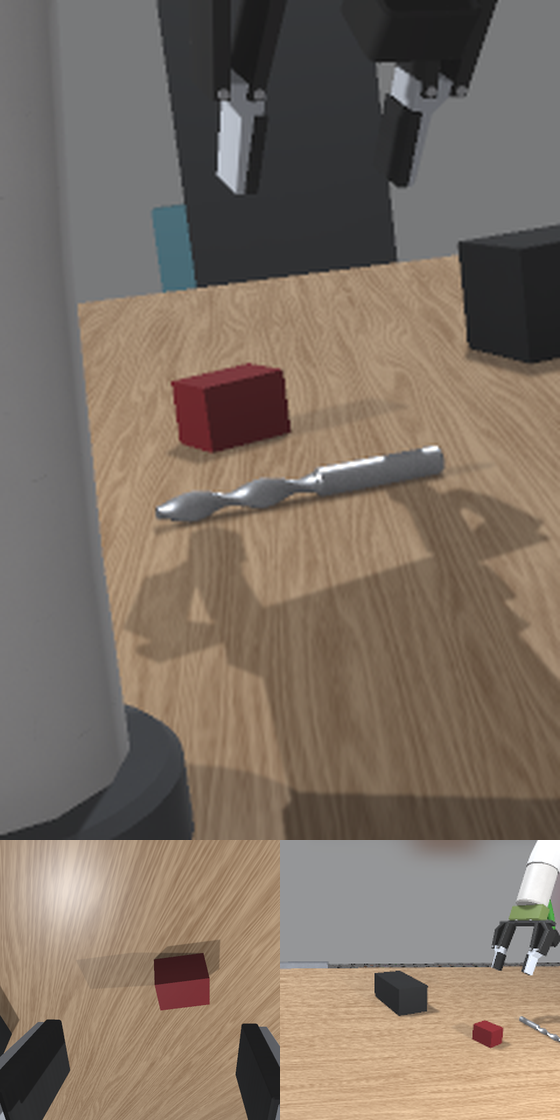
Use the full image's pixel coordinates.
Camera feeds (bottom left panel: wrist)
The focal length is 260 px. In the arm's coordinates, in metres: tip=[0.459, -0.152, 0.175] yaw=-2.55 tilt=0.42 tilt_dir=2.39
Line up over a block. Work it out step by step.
Block: at (181, 981)
Where the gripper would land: (149, 895)
Gap right in the picture ≈ 0.021 m
Gap up in the picture ≈ -0.059 m
Picture right, in the arm's axes = (cos(yaw), sin(yaw)) = (cos(-2.55), sin(-2.55)) = (-0.830, -0.558)
Picture up, in the arm's axes = (-sin(yaw), cos(yaw)) = (0.558, -0.830)
Move = gap right × picture right + gap up × picture up = 0.021 × (-0.830, -0.558) + (-0.059) × (0.558, -0.830) = (-0.050, 0.037) m
Goal = tip + move = (0.459, -0.152) + (-0.050, 0.037) = (0.409, -0.115) m
Distance to move = √((-0.050)² + 0.037²) = 0.062 m
Already lined up (within 0.02 m)? 0.062 ≥ 0.02, so no
